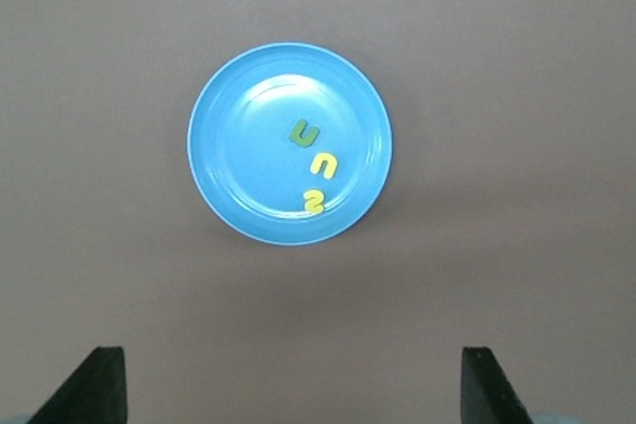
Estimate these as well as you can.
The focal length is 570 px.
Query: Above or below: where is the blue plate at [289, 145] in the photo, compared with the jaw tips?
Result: above
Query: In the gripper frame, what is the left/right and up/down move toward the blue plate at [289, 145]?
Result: left by 0.03 m / up by 0.02 m
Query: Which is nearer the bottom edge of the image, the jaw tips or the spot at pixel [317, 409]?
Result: the spot at pixel [317, 409]
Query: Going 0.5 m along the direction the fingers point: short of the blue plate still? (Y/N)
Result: N
